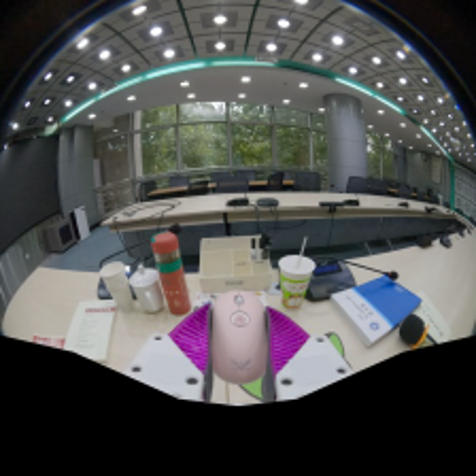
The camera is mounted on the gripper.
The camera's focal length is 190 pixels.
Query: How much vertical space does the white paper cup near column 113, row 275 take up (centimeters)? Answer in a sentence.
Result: The white paper cup near column 113, row 275 rises 14.2 centimetres from the tabletop.
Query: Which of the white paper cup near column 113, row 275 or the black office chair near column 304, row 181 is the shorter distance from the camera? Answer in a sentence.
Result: Of the white paper cup near column 113, row 275 and the black office chair near column 304, row 181, the one in front from the camera's view is the white paper cup.
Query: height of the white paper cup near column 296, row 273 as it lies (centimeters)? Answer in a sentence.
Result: In this pose, the height of the white paper cup near column 296, row 273 is 13.4 centimetres.
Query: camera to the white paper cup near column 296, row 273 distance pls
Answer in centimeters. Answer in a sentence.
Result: Seen from the camera, the white paper cup near column 296, row 273 lies at a depth of 40.6 centimetres.
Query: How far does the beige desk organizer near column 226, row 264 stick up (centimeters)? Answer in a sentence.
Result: As it sits, the beige desk organizer near column 226, row 264 is 11.0 centimetres tall.
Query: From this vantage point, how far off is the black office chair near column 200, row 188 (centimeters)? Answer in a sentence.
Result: The image puts the black office chair near column 200, row 188 at a depth of 259.8 centimetres.
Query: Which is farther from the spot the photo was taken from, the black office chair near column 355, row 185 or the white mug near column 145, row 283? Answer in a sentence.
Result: Between the black office chair near column 355, row 185 and the white mug near column 145, row 283, the greater distance from the camera belongs to the black office chair.
